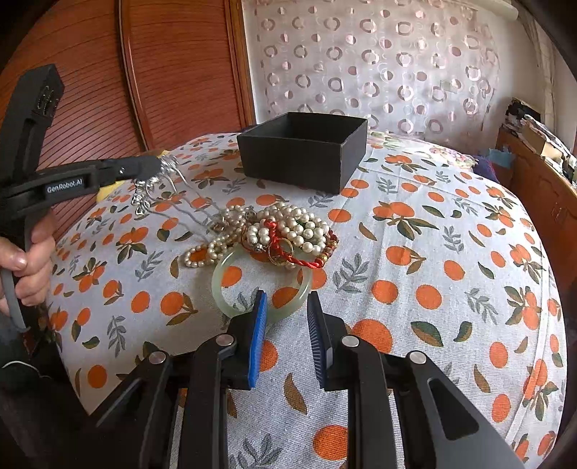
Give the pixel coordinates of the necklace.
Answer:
(151, 183)

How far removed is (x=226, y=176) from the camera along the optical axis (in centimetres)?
28.7

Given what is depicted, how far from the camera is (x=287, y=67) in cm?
172.9

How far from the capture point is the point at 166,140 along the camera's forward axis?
85.6 centimetres

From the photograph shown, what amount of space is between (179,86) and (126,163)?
39.90 inches

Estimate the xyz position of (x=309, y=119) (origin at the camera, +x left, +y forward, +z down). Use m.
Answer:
(-0.032, 0.303, -0.174)

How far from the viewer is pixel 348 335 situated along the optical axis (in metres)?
0.080

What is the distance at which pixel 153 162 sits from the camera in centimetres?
16.1

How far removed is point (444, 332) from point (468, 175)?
28.6cm

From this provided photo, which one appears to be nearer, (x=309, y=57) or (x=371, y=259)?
(x=371, y=259)

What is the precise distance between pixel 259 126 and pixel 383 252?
0.716 ft

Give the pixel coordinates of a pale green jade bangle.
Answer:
(216, 285)

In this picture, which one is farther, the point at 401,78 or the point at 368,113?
the point at 368,113

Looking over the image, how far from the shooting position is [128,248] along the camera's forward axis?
197 millimetres

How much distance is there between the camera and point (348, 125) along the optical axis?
0.279 meters

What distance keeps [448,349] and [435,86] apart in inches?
83.55

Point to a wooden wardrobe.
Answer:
[144,71]

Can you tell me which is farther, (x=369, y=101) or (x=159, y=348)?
(x=369, y=101)

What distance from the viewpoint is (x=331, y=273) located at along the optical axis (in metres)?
0.156

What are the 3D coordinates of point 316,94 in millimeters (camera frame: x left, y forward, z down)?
(-268, 1828, -1355)
